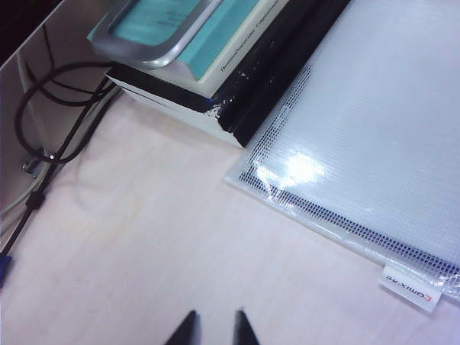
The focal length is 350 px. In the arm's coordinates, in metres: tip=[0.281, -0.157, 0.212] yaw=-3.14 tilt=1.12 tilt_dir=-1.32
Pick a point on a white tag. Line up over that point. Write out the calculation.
White tag: at (421, 294)
Where the gripper would land: below the image
Gap right in the image ~ 0.053 m
Gap up in the image ~ 0.048 m
Image right, in the arm's axes = (cos(yaw), sin(yaw)) = (cos(-3.14), sin(-3.14)) = (-1.000, -0.002)
Image up, in the arm's axes = (-sin(yaw), cos(yaw)) = (0.002, -1.000)
Move = gap right * image right + gap up * image up = 0.053 * (-1.000, -0.002) + 0.048 * (0.002, -1.000) = (-0.053, -0.048) m
Goal = tip + move = (0.281, -0.157) + (-0.053, -0.048) = (0.228, -0.205) m
Distance to move = sqrt((-0.053)**2 + (-0.048)**2) = 0.072 m
Lined up already (within 0.02 m)? 0.072 >= 0.02, so no
